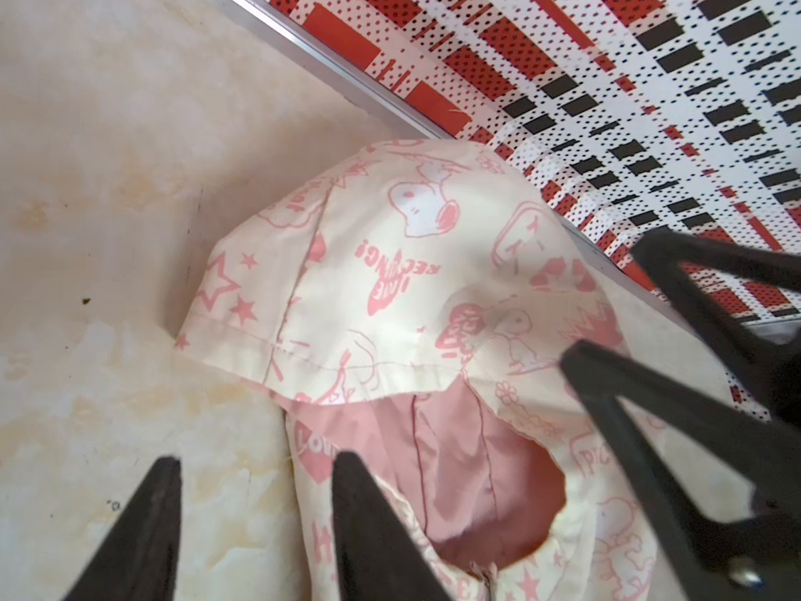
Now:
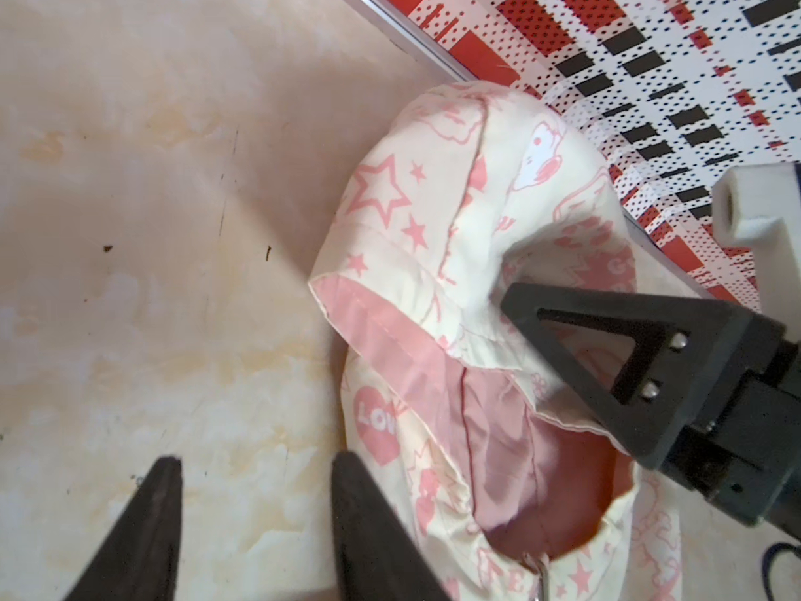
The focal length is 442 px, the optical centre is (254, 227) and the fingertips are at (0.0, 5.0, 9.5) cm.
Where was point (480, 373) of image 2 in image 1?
[433, 397]
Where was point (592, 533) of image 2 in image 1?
[539, 544]
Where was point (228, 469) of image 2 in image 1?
[196, 492]
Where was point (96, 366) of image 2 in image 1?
[76, 405]
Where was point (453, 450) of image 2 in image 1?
[395, 471]
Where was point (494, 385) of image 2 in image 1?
[447, 407]
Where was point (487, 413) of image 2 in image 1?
[439, 433]
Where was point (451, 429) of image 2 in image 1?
[402, 450]
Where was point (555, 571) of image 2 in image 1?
[504, 579]
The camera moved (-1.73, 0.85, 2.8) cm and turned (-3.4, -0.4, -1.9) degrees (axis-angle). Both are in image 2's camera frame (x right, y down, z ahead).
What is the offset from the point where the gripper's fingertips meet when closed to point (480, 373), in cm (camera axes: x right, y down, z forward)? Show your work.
Same point in image 1: (433, 397)
Lens distortion: small
Corrected for the turn = (433, 397) rotated by (3.4, 0.4, 1.9) degrees = (428, 374)
Parallax in x = 428 - 480 = -52 px
Pixels from centre = 428 - 254 = 174 px
Depth = (focal length × move right - pixels from centre × move ahead) / parallax = (442 × (-1.73) - 174 × 2.8) / (-52) = (-764.66 - 487.2) / (-52) = -1251.86 / (-52) = 24.1 cm
Right of the camera ≈ 12.4 cm
Down from the camera ≈ 7.4 cm
Offset = (right, down, depth) - fingertips = (12.4, 7.4, 24.1) - (0.0, 5.0, 9.5) = (12.4, 2.4, 14.6) cm
Is that point where the fingertips would close? no
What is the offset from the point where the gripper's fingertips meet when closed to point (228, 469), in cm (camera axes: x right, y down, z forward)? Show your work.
Same point in image 1: (196, 492)
Lens distortion: small
Corrected for the turn = (196, 492) rotated by (3.4, 0.4, 1.9) degrees = (193, 455)
Parallax in x = 193 - 228 = -35 px
Pixels from centre = 193 - 254 = -61 px
Depth = (focal length × move right - pixels from centre × move ahead) / parallax = (442 × (-1.73) - (-61) × 2.8) / (-35) = (-764.66 - (-170.8)) / (-35) = -593.86 / (-35) = 17.0 cm
Right of the camera ≈ -1.0 cm
Down from the camera ≈ 8.7 cm
Offset = (right, down, depth) - fingertips = (-1.0, 8.7, 17.0) - (0.0, 5.0, 9.5) = (-1.0, 3.7, 7.5) cm
Is that point where the fingertips would close? no
